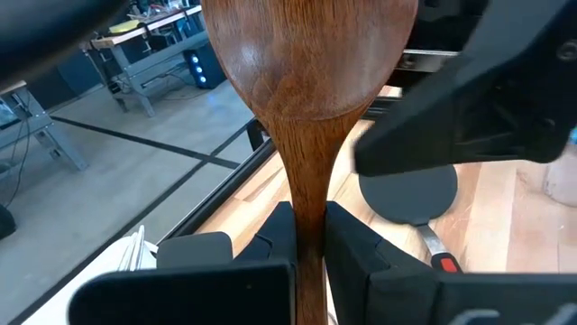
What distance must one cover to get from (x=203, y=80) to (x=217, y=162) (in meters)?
1.688

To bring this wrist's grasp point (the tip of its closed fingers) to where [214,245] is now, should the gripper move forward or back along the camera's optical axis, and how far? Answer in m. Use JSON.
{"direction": "forward", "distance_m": 0.164}

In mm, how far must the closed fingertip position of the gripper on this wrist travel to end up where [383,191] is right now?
319

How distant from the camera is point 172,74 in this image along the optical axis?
3779mm

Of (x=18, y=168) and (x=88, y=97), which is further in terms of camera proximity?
(x=88, y=97)

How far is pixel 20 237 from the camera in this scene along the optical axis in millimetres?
2078

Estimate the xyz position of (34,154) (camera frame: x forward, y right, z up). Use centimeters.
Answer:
(314.8, -278.8, 11.5)

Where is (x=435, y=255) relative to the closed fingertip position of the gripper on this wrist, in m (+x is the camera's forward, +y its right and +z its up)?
(0.218, 0.154, -0.083)

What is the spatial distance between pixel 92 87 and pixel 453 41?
506.8 centimetres

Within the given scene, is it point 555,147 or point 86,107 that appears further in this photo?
point 86,107

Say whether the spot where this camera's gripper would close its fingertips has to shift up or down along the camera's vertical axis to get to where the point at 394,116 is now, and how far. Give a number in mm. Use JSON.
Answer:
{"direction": "up", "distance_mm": 34}

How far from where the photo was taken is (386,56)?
0.079 m

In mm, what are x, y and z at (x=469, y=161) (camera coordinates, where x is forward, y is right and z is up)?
(103, 64, 2)

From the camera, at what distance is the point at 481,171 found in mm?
439

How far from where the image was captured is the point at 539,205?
37.1 cm

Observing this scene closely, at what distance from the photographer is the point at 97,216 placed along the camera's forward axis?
82.01 inches

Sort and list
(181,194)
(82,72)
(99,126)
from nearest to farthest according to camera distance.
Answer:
(181,194), (99,126), (82,72)

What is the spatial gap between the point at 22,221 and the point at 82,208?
500 mm

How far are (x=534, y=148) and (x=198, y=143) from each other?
2651 millimetres

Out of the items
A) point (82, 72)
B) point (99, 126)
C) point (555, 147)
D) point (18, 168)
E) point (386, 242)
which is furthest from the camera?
point (82, 72)

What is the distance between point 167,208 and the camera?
1.963 m

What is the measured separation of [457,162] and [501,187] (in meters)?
0.388

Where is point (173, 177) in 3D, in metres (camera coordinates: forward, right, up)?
(2.250, -0.902, -0.093)

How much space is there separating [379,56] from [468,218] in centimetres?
38.0

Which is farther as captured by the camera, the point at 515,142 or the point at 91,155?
the point at 91,155

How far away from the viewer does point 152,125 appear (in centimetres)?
312.1

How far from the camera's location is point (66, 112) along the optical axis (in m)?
4.220
